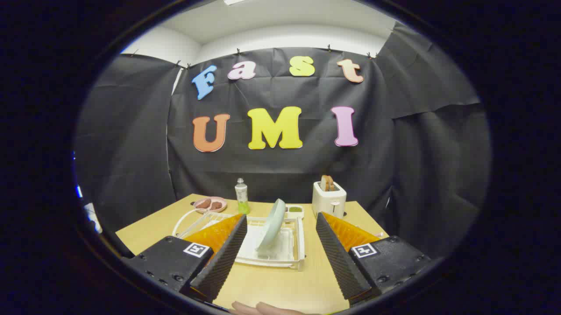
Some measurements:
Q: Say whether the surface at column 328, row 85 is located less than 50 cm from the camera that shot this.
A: No
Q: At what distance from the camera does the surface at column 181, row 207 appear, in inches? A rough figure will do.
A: It's roughly 24 in from the lens.
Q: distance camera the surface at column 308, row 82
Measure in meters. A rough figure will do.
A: Roughly 0.83 m.
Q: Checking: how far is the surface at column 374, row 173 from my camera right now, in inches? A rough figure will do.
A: Depth: 33 in.
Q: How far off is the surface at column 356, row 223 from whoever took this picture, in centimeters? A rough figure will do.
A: Maybe 50 cm.
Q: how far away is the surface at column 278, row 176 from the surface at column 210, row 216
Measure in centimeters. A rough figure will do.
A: It's about 49 cm.
